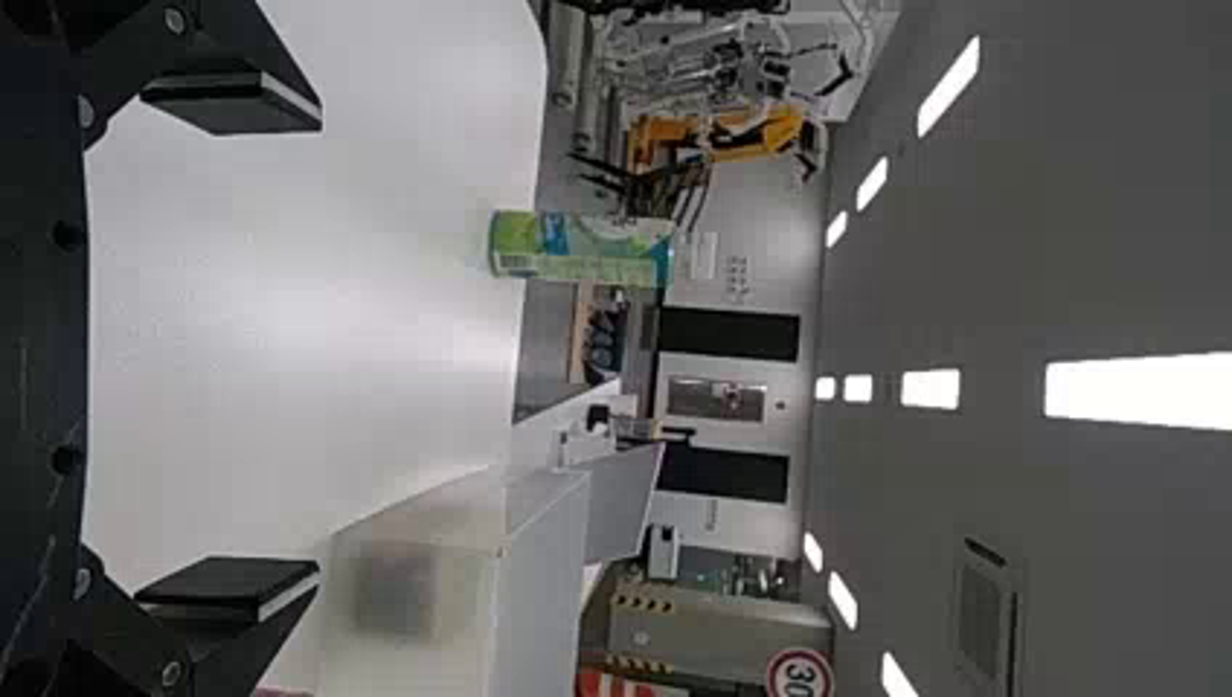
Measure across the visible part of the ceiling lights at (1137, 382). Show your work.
Actual size ~ 25.7 cm
Edge pixels: (1137, 358), (1137, 422)
Size in the image = 422 - 358 = 64 px
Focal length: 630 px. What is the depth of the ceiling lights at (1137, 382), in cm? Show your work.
Distance = focal length * actual size / size in the image = 630 * 25.7 / 64 = 253.0 cm
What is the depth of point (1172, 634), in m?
2.255
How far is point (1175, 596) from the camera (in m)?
2.251
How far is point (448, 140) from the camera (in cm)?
43.2
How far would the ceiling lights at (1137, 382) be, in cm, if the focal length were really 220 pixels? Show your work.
Distance = focal length * actual size / size in the image = 220 * 25.7 / 64 = 88.3 cm
